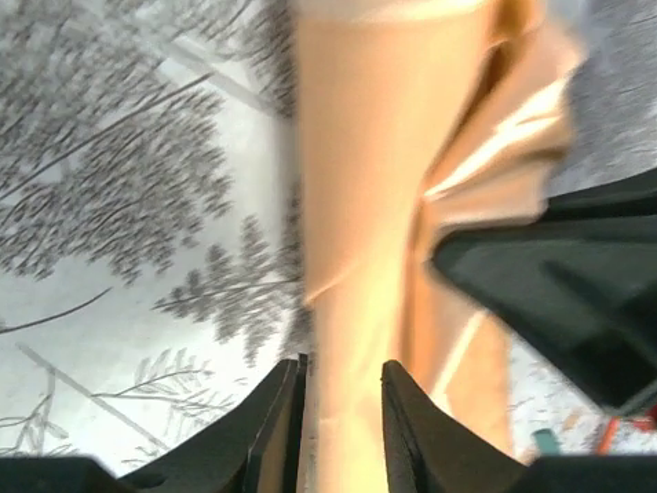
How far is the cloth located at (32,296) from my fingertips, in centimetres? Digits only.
7.2
